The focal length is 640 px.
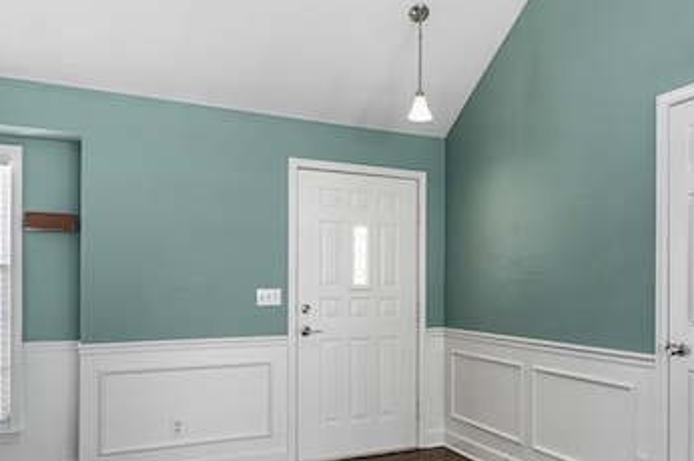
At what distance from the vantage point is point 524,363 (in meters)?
3.97

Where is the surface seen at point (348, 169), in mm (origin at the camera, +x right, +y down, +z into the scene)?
(33, -448, 4891)

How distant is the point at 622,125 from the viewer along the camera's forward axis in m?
3.21

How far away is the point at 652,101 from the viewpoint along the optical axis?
3.02 m

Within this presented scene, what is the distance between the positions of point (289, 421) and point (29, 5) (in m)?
2.94

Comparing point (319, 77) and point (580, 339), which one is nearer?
point (580, 339)

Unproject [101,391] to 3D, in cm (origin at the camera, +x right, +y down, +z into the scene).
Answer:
(-151, 103, 430)

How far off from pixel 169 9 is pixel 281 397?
2575 millimetres

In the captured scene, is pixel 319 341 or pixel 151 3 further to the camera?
pixel 319 341

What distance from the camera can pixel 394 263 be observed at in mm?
4970

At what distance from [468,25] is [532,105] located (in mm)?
679

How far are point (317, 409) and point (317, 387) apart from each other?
160 millimetres

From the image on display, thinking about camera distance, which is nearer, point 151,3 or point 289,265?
point 151,3

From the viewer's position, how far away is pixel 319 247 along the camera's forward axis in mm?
4793

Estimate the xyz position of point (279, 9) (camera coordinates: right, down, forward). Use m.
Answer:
(-0.37, -1.31, 4.04)

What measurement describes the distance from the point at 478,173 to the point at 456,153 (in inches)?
16.1

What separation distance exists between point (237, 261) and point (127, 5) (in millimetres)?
1676

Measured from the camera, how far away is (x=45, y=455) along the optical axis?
14.5 ft

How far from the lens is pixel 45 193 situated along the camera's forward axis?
4548 millimetres

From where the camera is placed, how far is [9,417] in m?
4.38

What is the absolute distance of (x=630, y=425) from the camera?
3053 mm
